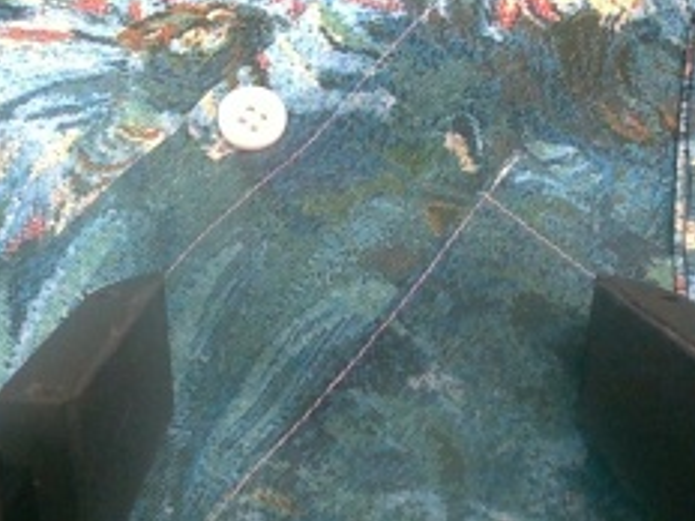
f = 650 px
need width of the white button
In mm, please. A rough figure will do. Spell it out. Thirteen millimetres
